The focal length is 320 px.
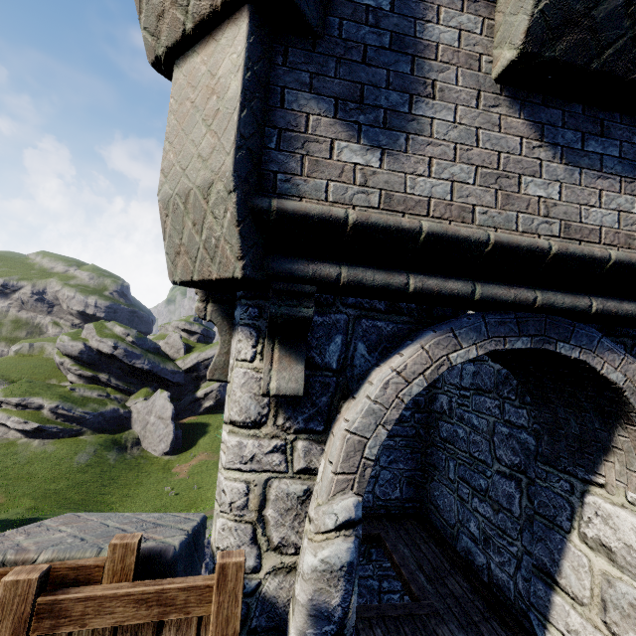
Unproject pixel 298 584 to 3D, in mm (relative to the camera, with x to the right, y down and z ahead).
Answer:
(-144, 1988, 2369)

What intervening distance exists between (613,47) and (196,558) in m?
5.21

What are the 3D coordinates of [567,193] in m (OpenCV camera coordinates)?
(1.99, -0.99, 2.53)

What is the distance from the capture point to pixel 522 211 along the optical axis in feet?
8.05

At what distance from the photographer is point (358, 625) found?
4004 mm

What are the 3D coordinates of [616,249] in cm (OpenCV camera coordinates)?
(242, -55, 258)

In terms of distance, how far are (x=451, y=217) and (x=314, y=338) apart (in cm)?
140

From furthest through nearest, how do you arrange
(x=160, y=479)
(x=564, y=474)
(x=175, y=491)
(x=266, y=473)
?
(x=160, y=479) > (x=175, y=491) > (x=564, y=474) > (x=266, y=473)

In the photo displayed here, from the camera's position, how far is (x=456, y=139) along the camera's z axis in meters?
2.39

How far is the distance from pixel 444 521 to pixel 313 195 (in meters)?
6.58

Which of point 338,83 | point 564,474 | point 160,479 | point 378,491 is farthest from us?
point 160,479

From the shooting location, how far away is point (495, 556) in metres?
4.77

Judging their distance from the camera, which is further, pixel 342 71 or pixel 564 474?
pixel 564 474

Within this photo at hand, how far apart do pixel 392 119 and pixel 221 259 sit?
160cm

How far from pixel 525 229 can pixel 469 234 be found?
20.8 inches

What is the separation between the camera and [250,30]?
80.0 inches

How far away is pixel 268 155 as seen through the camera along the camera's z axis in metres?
2.15

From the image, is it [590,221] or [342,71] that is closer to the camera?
[342,71]

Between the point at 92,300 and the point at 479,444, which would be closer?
the point at 479,444

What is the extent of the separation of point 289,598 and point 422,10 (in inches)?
183

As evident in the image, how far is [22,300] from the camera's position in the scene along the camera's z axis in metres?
64.9

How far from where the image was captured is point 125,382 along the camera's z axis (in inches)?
2010

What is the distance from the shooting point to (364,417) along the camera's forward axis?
239cm
